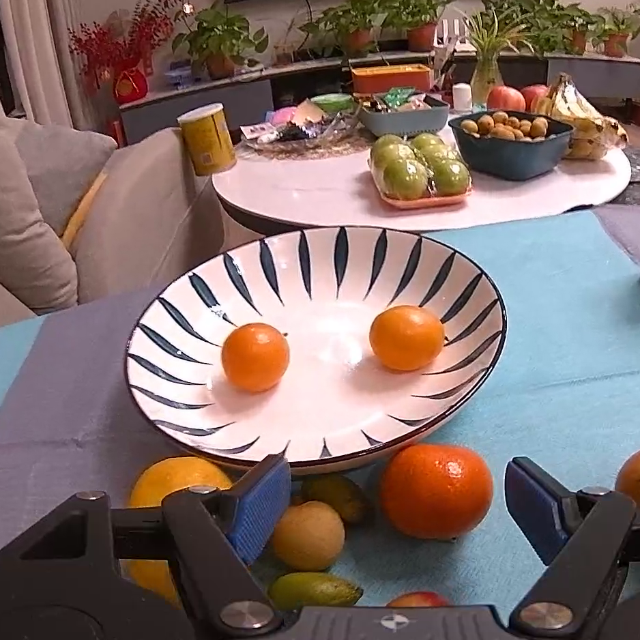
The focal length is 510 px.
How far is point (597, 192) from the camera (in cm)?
71.0
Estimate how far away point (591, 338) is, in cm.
26.7
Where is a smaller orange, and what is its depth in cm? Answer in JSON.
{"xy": [256, 349], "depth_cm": 22.2}
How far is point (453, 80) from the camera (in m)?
1.114
